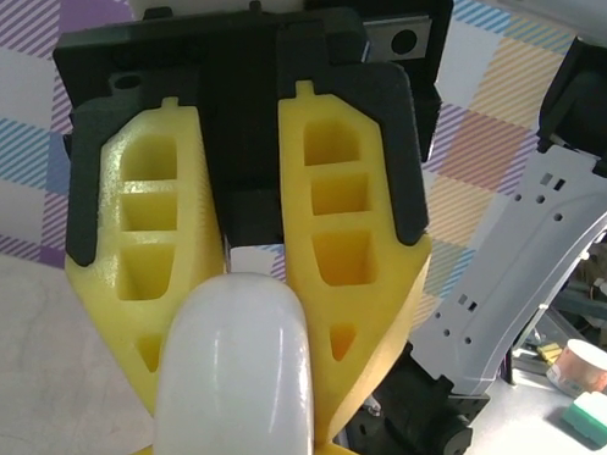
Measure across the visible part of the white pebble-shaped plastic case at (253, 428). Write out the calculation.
True span ~ 1.9 cm
Edge pixels: (155, 428), (312, 428)
Span in the image = 312 - 155 = 157 px
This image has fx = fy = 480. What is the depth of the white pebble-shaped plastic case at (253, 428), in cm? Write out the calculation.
Distance = focal length * true span / span in the image = 480 * 1.9 / 157 = 5.8 cm
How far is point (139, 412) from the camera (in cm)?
47.8
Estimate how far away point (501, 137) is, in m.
0.63
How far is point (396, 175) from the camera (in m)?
0.09
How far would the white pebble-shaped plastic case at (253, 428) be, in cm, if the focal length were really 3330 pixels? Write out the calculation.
Distance = focal length * true span / span in the image = 3330 * 1.9 / 157 = 40.3 cm
